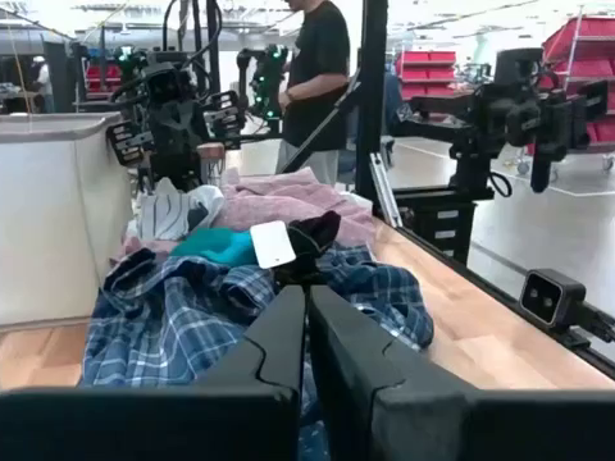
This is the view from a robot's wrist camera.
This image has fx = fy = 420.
The cloth near (287,197) or the plaid shirt near (180,306) — which is the hand nearer to? The plaid shirt
